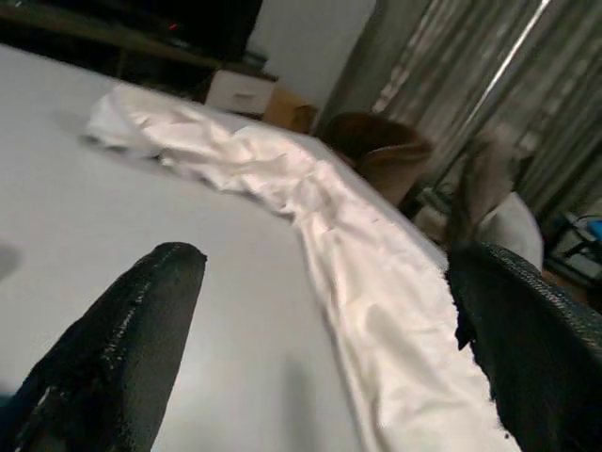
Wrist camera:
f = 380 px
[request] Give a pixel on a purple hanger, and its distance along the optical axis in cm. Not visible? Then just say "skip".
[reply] skip
[request] Locate the white garment with one point. Not visible? Then just say "skip".
[reply] (309,188)
[request] how far between the point at (255,303) and the point at (508,289)
Answer in cm. Tell me briefly.
[reply] I get 23.1 cm.
[request] What's the camera's distance to the point at (349,318), in cm? Tell me briefly.
[reply] The point at (349,318) sits about 30.4 cm away.
